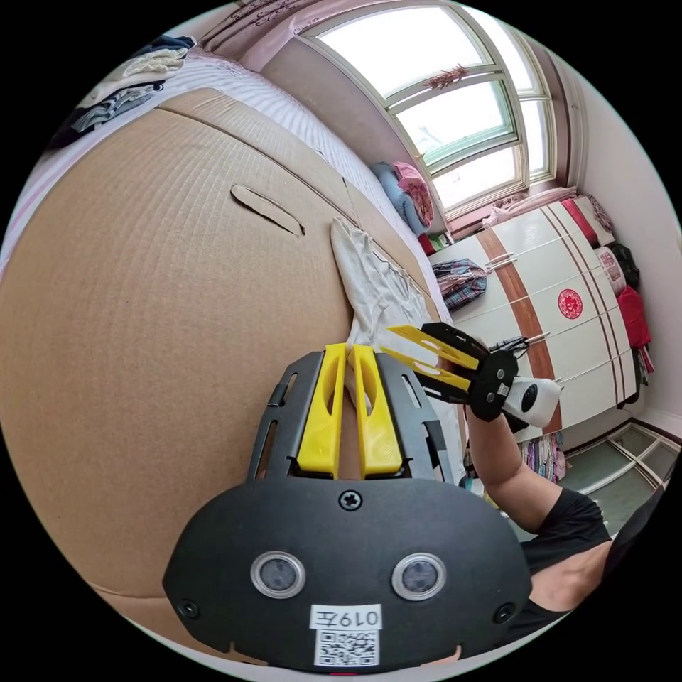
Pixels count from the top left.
The point at (437, 314) is at a depth of 1075 millimetres.
The point at (488, 321) and the point at (522, 340) differ in depth, and the closer of them is the point at (522, 340).
Relative to the camera, the point at (503, 298) sits at a depth of 2089 millimetres.
The distance between the lens and the point at (307, 268) is 269 millimetres.
In camera coordinates, the point at (264, 388) has a depth of 162 millimetres.
The range from the camera to the point at (314, 233) is 317 millimetres.
